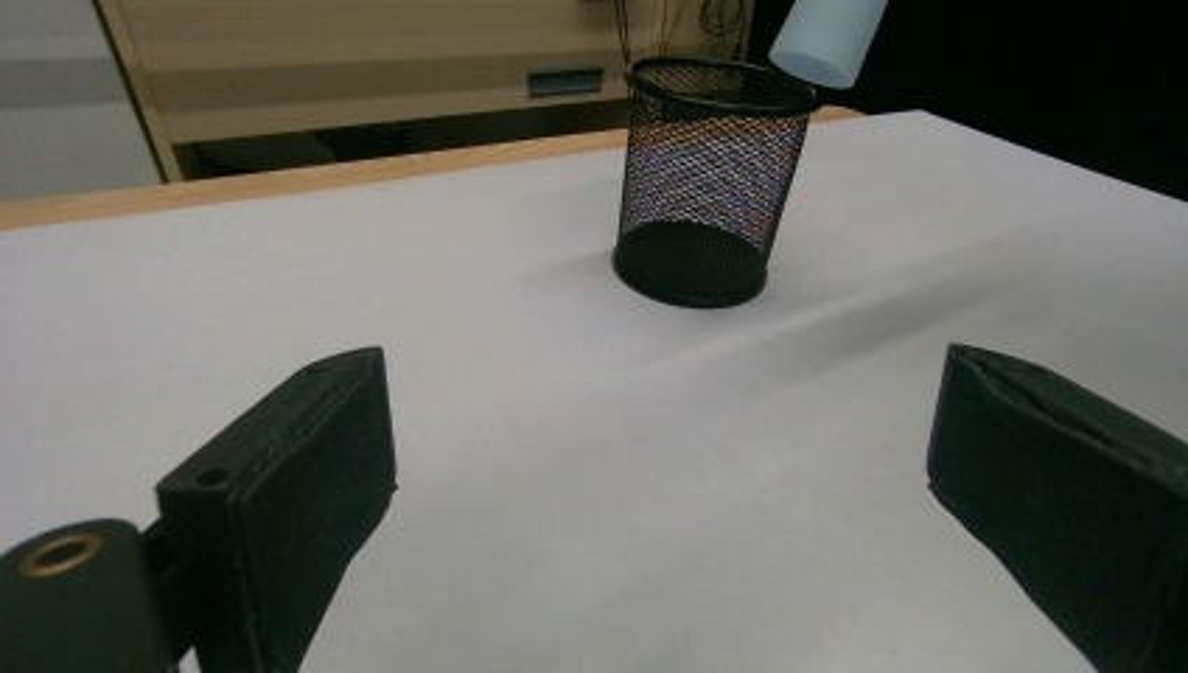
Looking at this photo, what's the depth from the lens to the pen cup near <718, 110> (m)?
0.247 metres
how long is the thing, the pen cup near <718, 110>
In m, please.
0.125 metres
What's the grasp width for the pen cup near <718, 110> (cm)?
7.6 centimetres
